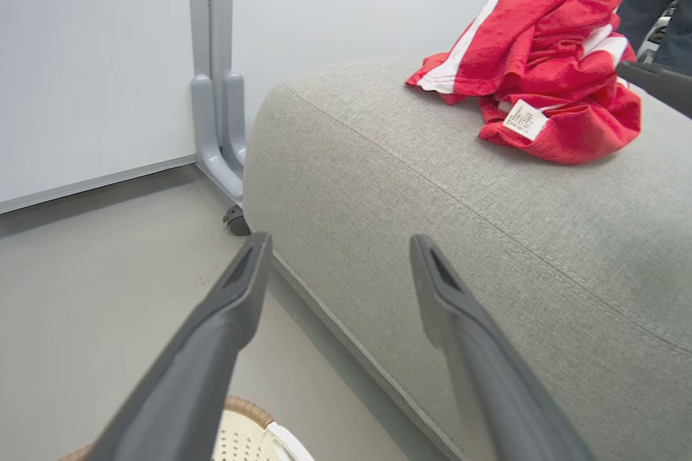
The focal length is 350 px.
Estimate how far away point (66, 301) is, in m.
0.497
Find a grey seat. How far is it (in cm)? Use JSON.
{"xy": [597, 250], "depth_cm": 25.4}
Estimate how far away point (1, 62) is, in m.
0.421
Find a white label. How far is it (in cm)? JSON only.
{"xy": [525, 121], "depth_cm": 29.7}
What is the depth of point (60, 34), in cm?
44.7
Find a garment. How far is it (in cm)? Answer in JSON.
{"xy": [537, 52], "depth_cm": 32.4}
